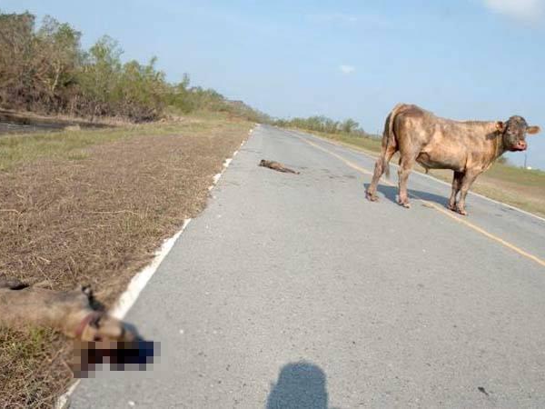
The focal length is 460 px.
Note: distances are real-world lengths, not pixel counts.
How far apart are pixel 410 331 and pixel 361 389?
3.35 feet

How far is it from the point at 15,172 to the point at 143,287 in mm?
6163

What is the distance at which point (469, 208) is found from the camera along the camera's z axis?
36.5 feet

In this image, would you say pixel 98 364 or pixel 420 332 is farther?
pixel 420 332

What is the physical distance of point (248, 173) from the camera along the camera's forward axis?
11393mm

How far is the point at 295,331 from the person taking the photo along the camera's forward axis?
3.37m

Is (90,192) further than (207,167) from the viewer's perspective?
No

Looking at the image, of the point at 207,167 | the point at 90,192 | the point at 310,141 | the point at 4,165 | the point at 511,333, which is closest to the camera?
the point at 511,333

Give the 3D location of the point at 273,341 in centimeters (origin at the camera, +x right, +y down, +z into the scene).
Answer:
(1, 95, 320)

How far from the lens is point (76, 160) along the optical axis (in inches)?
394

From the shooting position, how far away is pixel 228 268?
4.43 meters

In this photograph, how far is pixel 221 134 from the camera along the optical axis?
992 inches

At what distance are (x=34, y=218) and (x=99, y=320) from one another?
381cm

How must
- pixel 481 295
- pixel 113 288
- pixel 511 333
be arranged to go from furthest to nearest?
1. pixel 481 295
2. pixel 511 333
3. pixel 113 288

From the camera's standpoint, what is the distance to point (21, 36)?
43885 millimetres

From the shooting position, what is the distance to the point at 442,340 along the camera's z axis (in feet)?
11.9

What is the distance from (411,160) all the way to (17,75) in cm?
4419

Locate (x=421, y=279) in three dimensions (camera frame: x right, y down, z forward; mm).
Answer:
(1594, 805, 4991)

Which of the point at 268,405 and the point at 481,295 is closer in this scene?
the point at 268,405

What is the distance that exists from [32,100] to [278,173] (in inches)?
1546

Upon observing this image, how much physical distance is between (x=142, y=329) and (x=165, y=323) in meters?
0.47

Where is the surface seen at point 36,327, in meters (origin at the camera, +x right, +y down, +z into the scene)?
(-1.06, 0.55, 2.04)

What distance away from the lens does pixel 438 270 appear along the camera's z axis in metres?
5.38
